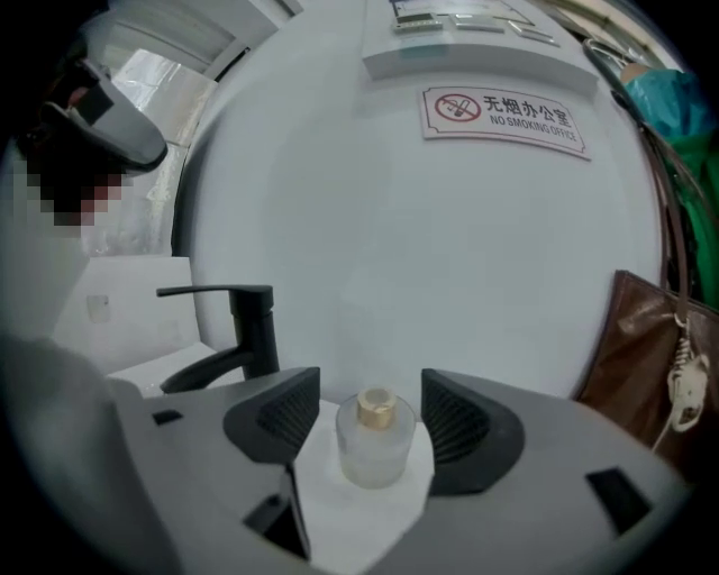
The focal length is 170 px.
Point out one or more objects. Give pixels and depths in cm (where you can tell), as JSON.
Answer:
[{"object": "small frosted-glass bottle", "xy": [374, 439]}, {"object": "white sink counter", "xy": [361, 523]}, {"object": "black faucet", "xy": [258, 335], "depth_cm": 14.6}, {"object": "no-smoking sign", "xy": [507, 118]}]

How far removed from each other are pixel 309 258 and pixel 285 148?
0.23 metres

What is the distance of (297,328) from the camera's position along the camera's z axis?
0.27 meters

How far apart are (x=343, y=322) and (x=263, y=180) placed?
31.7 cm

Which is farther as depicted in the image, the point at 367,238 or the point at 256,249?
the point at 256,249

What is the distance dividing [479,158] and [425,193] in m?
0.09

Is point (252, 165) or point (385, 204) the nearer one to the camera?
point (385, 204)

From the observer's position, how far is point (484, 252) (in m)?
0.16

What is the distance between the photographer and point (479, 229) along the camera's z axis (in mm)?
164

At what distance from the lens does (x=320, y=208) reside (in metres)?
0.24

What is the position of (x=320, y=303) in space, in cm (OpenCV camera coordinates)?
(-6.2, 2.6, 24.6)

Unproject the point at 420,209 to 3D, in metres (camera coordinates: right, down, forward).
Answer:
(0.069, -0.092, 0.186)

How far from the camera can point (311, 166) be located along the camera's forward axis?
238mm

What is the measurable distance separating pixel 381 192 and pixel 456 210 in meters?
0.10

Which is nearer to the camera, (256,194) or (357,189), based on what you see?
(357,189)

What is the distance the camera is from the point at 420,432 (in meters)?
0.19

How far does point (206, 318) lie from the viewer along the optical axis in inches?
14.81

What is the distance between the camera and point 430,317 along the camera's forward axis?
0.19 metres
